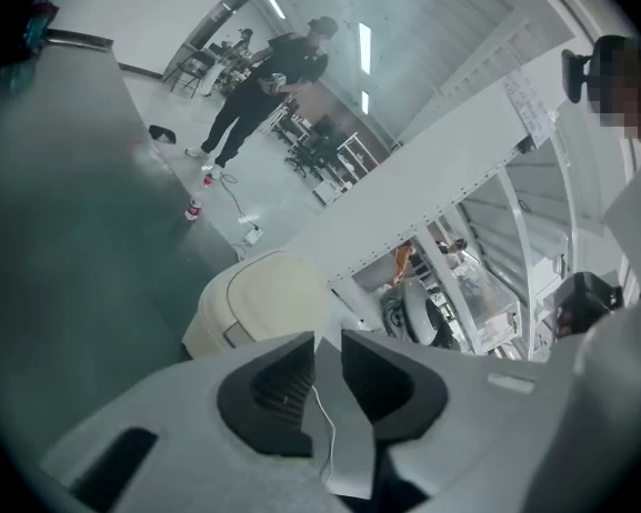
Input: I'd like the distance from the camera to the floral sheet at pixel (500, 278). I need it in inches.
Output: can't see any floral sheet
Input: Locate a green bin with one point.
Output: not in view
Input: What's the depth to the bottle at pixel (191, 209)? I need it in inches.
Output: 24.0
